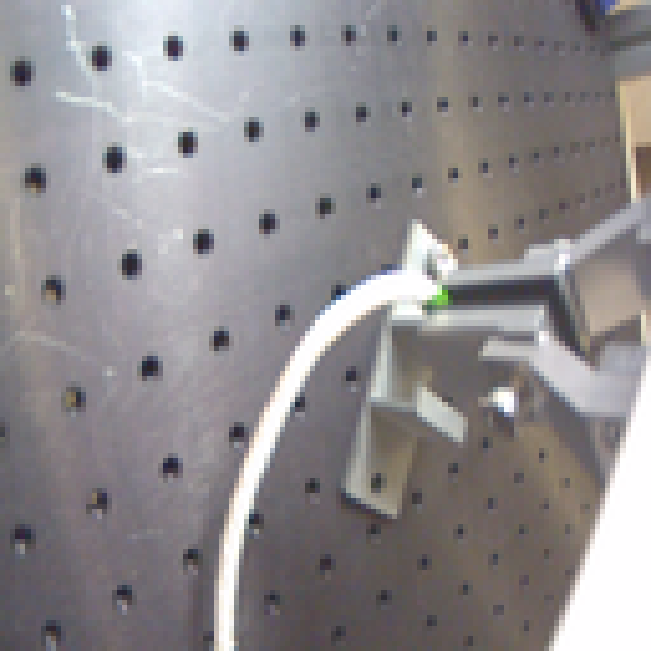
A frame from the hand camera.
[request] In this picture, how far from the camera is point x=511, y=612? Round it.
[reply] 27 cm.
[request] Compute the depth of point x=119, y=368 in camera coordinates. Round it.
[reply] 15 cm.
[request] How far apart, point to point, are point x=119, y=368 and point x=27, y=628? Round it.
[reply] 7 cm.
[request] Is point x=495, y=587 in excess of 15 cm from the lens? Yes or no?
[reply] Yes.
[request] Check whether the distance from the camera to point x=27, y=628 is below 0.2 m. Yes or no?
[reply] Yes.
